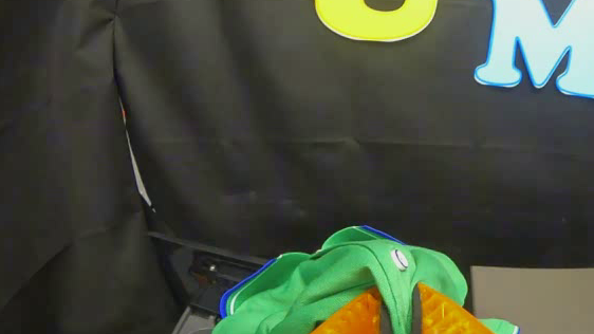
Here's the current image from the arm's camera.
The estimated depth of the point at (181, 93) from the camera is 79 cm.
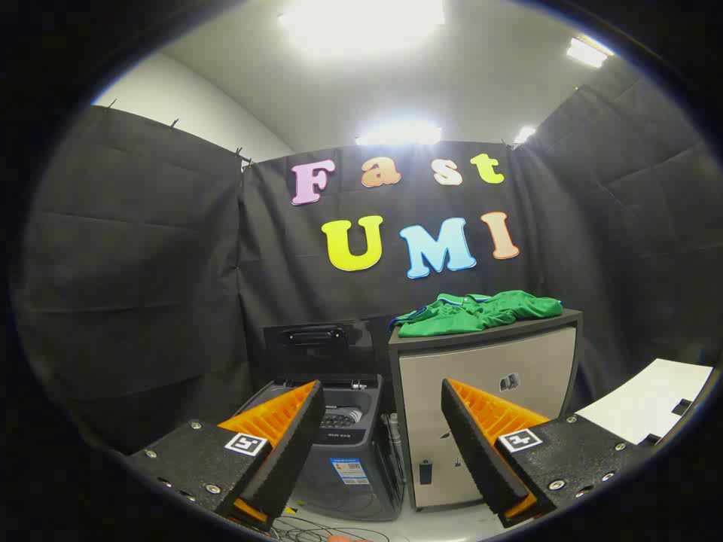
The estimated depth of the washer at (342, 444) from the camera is 40 cm.
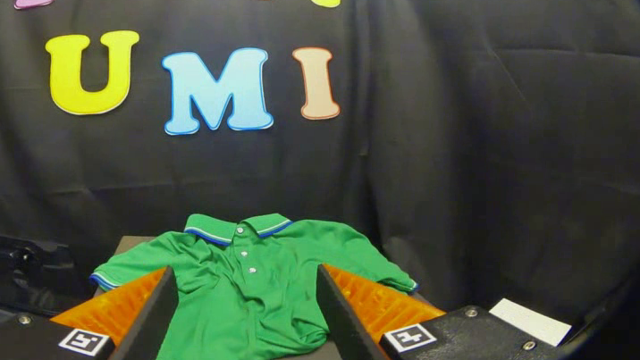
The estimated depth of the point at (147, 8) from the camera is 68 cm.
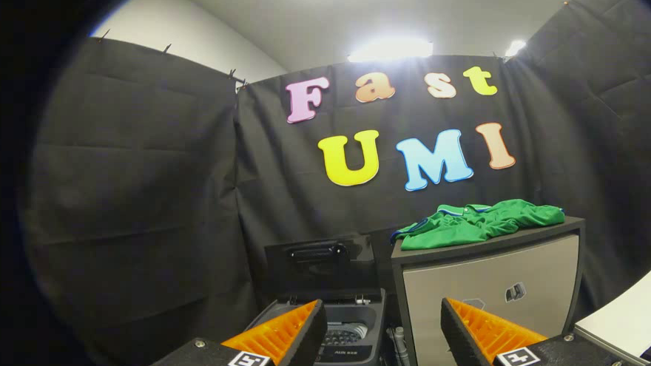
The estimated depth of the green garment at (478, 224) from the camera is 39 cm.
